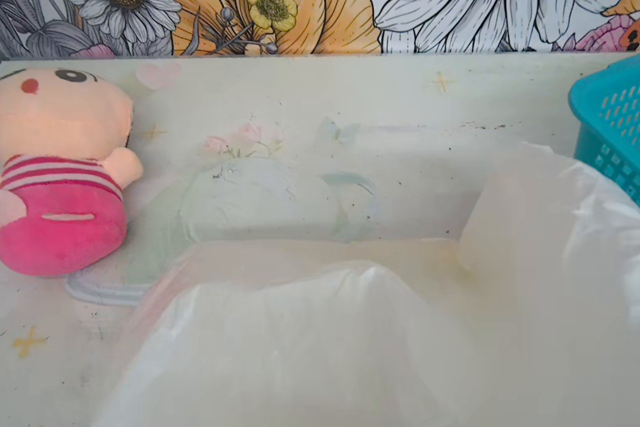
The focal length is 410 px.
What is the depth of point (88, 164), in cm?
33.1
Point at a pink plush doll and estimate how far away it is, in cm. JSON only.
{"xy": [50, 120], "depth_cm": 32.2}
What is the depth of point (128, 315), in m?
0.32
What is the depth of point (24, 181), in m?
0.30
